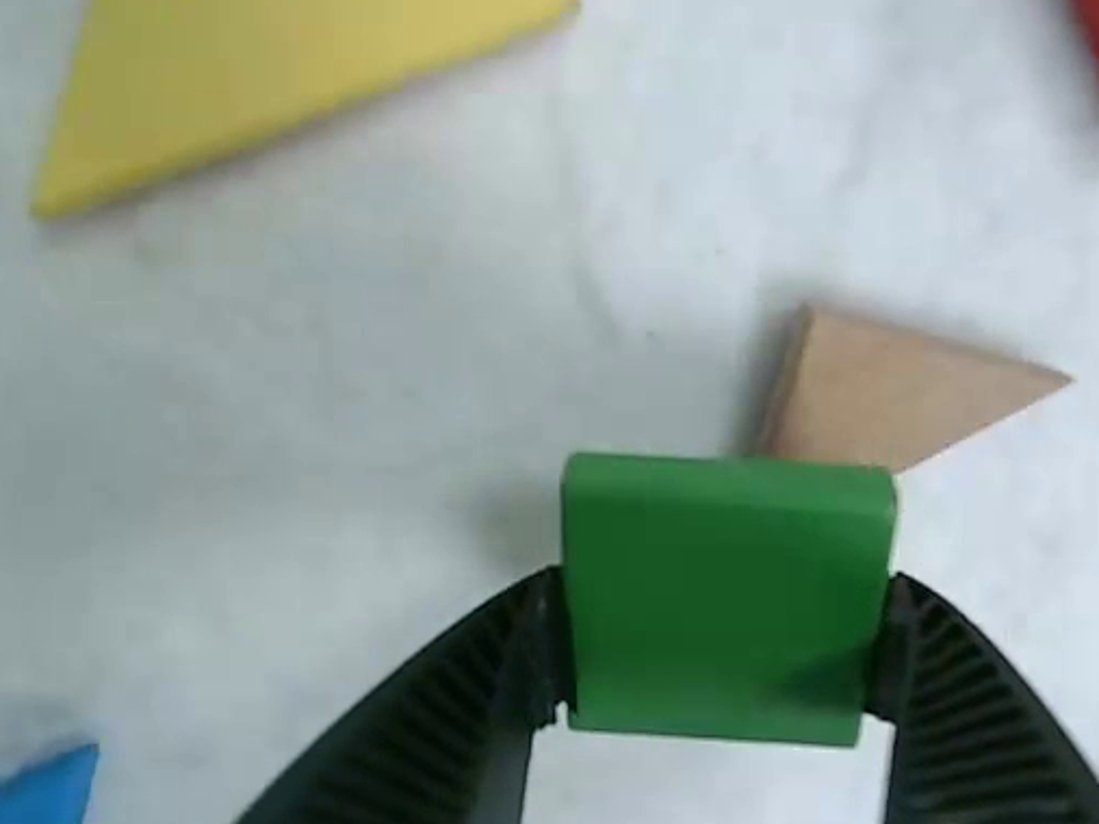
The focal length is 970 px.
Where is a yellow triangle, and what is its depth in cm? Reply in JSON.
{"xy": [209, 53], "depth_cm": 11.1}
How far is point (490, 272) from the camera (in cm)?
12.7
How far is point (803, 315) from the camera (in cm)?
12.5
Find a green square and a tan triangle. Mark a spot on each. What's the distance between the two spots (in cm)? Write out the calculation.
Green square: pixel (725, 582), depth ≈ 11.3 cm
Tan triangle: pixel (870, 393), depth ≈ 12.4 cm
Gap in the image plane ≈ 3.0 cm
Depth gap = 12.4 − 11.3 = 1.1 cm
Distance = √(gap in the image plane² + depth gap²) = √(3.0² + 1.1²) = 3.2 cm
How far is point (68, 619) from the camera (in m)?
0.142
